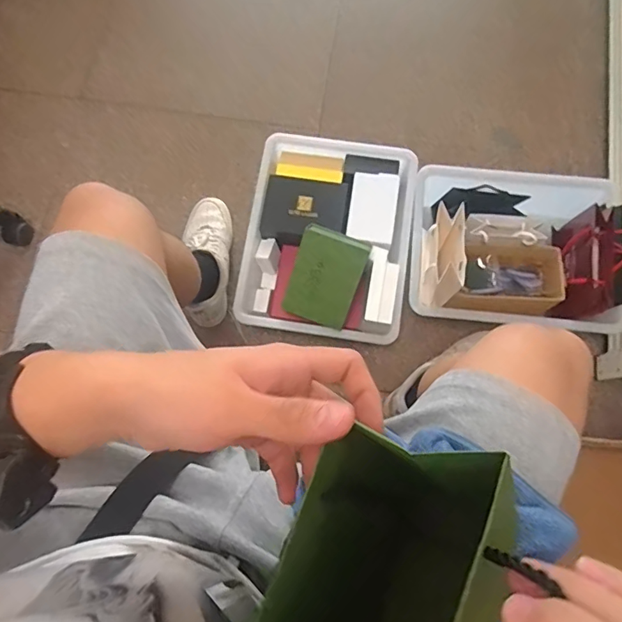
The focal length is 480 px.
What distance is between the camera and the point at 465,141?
1.193 metres

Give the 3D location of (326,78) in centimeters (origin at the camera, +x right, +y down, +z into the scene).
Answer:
(4.0, -60.0, 124.7)

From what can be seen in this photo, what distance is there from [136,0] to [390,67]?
750 mm

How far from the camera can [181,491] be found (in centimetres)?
44.2

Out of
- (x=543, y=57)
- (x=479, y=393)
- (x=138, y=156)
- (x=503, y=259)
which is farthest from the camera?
(x=543, y=57)

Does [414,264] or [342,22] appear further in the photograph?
[342,22]

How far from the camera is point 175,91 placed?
1.272 meters

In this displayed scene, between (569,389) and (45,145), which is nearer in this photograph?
(569,389)

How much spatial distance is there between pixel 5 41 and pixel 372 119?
40.85 inches

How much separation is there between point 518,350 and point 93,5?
4.895ft

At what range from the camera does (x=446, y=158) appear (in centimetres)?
118.4

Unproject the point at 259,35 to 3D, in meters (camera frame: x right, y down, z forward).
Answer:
(-0.139, -0.746, 1.307)

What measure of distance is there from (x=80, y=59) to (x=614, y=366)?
1538 millimetres

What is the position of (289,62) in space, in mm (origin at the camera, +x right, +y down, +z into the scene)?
(-57, -662, 1288)

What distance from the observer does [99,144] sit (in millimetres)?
1172

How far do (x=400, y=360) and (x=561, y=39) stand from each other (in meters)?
1.016

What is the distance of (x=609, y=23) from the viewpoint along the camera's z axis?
127.0 cm

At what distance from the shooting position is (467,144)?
1.190m

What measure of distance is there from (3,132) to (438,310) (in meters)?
1.176

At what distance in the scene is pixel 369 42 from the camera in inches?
50.39

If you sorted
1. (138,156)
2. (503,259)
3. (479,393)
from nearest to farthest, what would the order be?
1. (479,393)
2. (503,259)
3. (138,156)

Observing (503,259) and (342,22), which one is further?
(342,22)

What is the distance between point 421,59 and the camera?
1.286 m
